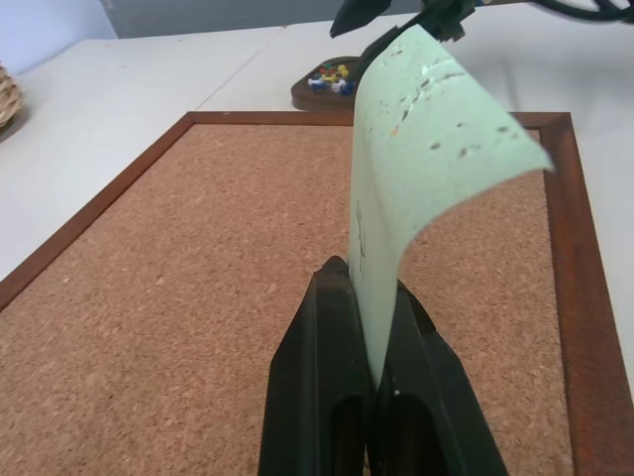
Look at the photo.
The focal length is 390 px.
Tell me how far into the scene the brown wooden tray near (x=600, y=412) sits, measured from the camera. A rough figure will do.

Approx. 120 millimetres

